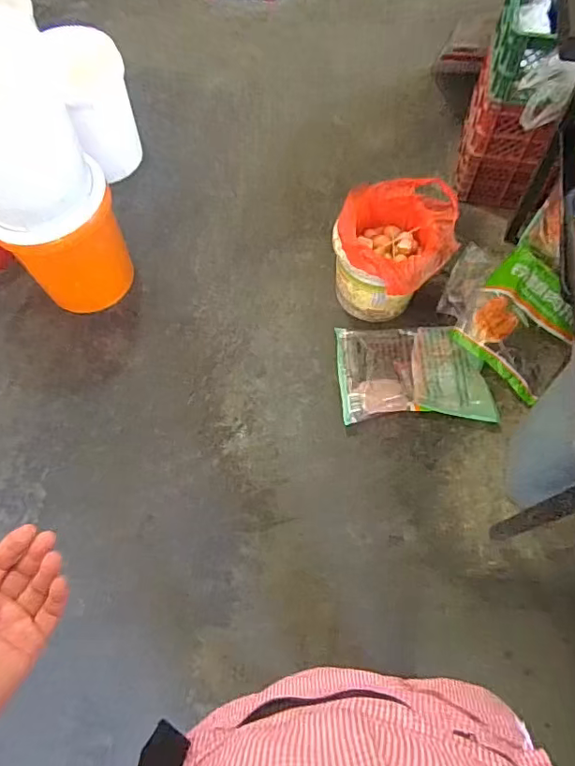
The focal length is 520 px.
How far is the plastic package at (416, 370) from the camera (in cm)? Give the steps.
Endpoints: (338, 384), (486, 380)
Actual span ≈ 40.9 cm
Span in the image = √((486 - 338)² + (384 - 380)²) = 148 px
Depth = focal length × actual span / span in the image = 520 × 40.9 / 148 = 143.7 cm
